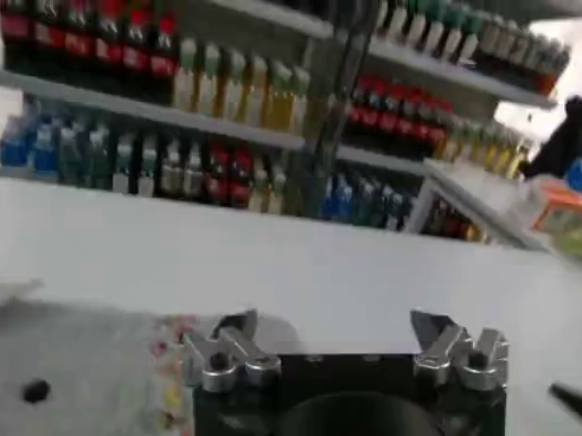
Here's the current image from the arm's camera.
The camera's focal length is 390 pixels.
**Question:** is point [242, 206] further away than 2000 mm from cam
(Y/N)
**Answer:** N.

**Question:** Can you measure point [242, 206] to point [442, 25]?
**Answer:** 91.6 cm.

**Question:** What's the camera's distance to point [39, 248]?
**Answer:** 38.2 cm.

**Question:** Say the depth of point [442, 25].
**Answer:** 128.9 cm.

